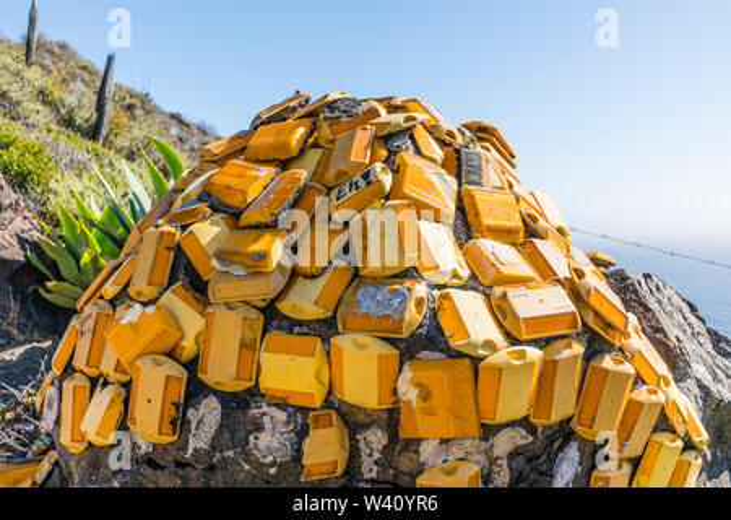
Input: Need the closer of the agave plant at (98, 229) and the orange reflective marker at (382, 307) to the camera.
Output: Looks like the orange reflective marker.
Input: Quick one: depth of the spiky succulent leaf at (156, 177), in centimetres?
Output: That's 136.0 cm.
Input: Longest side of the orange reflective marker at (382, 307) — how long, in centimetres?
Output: Best guess, 9.6 cm.
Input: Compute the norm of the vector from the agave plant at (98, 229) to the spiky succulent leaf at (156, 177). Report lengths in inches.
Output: Just about 6.3 in.
